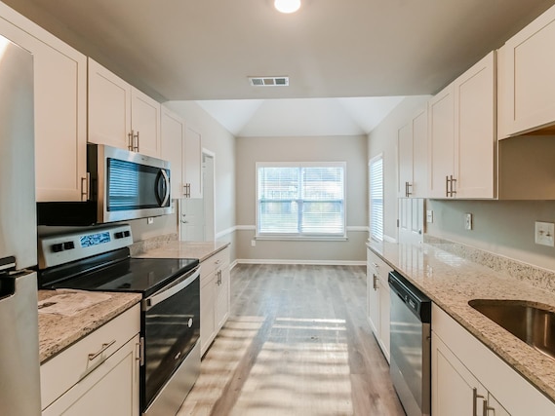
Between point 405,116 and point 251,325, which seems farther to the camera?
point 405,116

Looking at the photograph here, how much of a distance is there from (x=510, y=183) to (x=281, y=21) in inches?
61.3

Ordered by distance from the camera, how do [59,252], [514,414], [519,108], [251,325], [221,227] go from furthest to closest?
[221,227], [251,325], [59,252], [519,108], [514,414]

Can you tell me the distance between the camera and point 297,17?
1.73m

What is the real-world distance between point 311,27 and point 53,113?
149 cm

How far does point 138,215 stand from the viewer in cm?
191

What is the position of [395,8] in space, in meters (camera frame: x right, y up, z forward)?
(0.66, 1.11, 1.65)

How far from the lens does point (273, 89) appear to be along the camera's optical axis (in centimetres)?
285

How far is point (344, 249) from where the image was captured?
612cm

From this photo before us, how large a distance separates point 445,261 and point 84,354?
7.36 feet

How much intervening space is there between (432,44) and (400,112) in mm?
2157

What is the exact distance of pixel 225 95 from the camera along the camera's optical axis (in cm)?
305

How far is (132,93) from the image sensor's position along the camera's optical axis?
2.04 m

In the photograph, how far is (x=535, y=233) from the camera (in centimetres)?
162

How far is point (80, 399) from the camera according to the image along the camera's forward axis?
3.56 feet

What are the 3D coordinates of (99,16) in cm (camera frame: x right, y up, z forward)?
(-105, 114, 177)

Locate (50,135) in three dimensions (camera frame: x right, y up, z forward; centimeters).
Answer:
(-104, 33, 138)

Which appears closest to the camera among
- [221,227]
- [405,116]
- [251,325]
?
[251,325]

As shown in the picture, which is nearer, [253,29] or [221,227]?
[253,29]

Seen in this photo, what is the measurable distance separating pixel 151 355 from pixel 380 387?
1.62 meters

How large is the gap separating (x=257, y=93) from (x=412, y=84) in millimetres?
1450

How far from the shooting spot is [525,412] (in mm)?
846
